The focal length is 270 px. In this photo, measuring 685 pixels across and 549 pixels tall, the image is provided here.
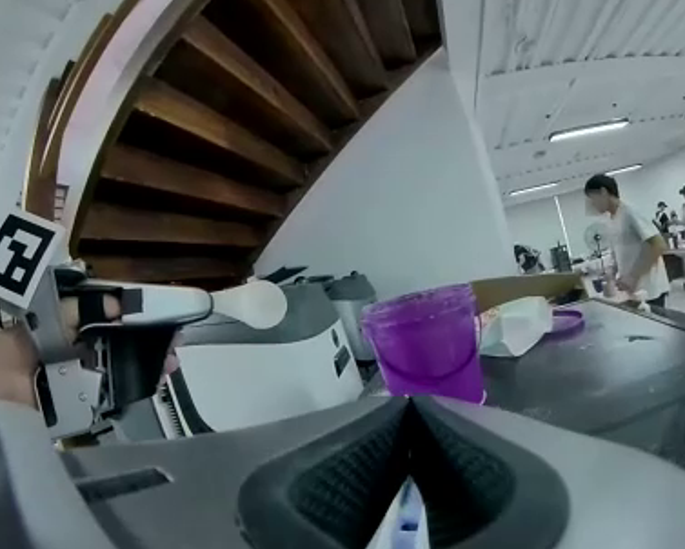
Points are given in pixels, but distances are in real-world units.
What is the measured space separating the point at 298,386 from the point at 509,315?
45.8 cm

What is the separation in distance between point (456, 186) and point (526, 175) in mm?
2739

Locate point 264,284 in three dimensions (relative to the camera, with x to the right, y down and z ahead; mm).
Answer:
(-78, 10, 280)

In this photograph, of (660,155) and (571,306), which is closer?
(571,306)

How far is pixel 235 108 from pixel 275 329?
1.105 metres

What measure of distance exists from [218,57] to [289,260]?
1.291 metres

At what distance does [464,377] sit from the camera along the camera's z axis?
316 mm

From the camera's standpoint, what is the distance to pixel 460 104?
149.3 cm

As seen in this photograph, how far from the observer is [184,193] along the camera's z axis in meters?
1.251

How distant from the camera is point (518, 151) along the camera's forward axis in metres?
3.158

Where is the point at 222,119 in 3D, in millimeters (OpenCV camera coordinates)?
(-589, -703, 1181)

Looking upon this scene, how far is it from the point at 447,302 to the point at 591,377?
0.780 ft

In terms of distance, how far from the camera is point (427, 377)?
0.317 m

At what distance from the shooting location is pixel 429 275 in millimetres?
1626

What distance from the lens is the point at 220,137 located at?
46.26 inches

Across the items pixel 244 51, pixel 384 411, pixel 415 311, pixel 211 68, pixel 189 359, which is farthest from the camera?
pixel 244 51

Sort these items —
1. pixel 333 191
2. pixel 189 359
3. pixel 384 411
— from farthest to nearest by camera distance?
pixel 333 191 > pixel 189 359 > pixel 384 411

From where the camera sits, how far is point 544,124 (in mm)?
2629

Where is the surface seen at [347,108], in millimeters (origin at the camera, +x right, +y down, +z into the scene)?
(-6, -1014, 1538)

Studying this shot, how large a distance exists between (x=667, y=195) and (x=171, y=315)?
233.65 inches

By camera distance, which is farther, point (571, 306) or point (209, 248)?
point (209, 248)

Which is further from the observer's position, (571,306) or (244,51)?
(244,51)

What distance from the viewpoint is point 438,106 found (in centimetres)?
153.6
